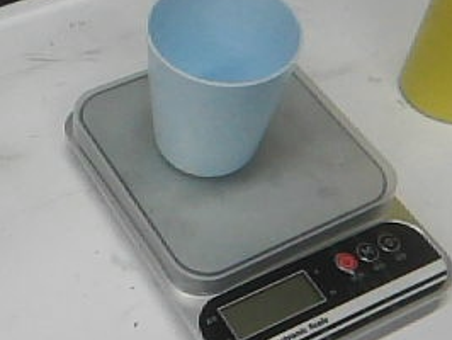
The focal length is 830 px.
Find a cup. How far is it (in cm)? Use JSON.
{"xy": [223, 34], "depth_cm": 43.5}
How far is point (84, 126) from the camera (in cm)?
46.8
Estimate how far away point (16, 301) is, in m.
0.442
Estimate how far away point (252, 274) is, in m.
0.429
